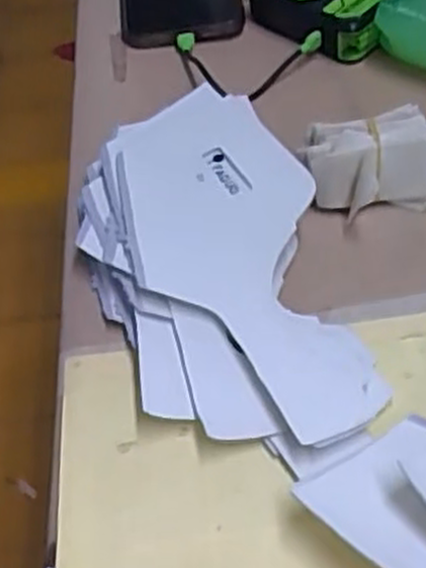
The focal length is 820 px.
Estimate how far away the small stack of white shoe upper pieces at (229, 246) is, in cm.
38.7
